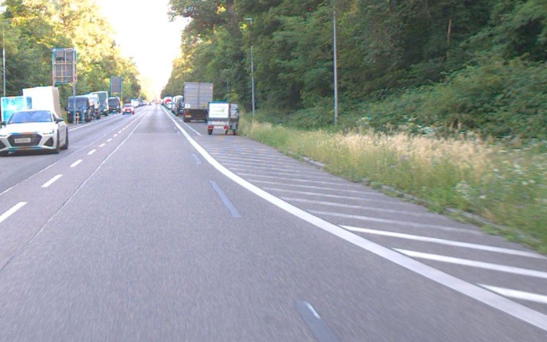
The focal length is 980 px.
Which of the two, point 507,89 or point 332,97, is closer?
point 507,89

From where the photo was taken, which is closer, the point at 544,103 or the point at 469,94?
the point at 544,103

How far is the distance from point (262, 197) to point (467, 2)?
32666 mm

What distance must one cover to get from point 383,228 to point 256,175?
9532mm

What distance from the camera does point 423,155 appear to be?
58.6 ft

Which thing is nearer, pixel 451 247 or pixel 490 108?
pixel 451 247

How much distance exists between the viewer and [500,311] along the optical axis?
299 inches

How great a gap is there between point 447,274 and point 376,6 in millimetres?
35371

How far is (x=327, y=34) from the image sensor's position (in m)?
54.8

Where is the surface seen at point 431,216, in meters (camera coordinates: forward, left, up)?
(14.08, -2.19, -0.59)

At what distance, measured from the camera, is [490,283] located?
8771mm

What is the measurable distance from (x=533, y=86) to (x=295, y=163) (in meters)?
6.76

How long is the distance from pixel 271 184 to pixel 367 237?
7.54m

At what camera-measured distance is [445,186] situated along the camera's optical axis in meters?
15.7

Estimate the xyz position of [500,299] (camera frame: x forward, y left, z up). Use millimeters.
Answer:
(8077, -1783, -962)

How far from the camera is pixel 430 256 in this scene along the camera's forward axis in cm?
1027

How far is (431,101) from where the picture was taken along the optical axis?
103 ft

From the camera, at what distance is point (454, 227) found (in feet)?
42.2

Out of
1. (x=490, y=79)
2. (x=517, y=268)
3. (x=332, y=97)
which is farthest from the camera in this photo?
(x=332, y=97)

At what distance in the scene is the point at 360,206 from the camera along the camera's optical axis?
49.9ft

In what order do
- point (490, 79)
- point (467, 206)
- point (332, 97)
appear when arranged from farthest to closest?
point (332, 97) > point (490, 79) > point (467, 206)

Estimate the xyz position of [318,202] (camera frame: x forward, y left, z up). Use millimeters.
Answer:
(15820, -698, -472)

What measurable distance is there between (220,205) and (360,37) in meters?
30.5
